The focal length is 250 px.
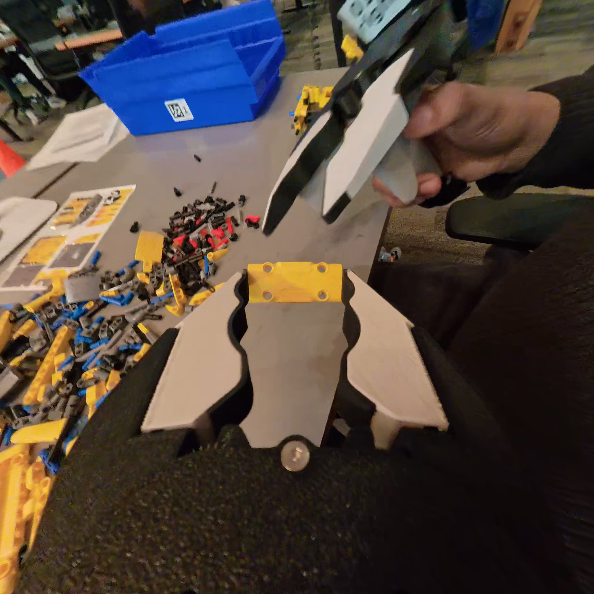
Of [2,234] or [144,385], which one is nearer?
[144,385]

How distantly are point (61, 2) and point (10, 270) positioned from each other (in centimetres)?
603.2

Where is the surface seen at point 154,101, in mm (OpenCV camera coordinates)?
(-243, -333, 424)

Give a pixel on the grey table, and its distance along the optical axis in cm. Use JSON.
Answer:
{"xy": [289, 347], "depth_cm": 19.9}

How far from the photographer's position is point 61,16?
9.090ft

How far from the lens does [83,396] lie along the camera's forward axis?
207mm

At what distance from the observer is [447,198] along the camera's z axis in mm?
215

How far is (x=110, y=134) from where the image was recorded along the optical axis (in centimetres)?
51.9

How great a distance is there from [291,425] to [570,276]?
196 mm

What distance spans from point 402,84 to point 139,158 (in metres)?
0.478

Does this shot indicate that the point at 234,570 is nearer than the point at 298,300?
Yes

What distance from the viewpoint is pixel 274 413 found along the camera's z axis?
0.573 ft

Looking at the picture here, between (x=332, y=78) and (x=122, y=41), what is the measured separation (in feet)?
6.720

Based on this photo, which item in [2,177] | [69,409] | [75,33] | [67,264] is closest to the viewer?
[69,409]

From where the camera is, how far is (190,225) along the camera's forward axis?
0.299 metres

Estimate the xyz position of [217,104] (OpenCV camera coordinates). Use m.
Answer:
(-0.130, -0.317, 0.410)

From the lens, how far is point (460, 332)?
0.722 feet

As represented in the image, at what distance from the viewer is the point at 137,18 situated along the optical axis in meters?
1.462
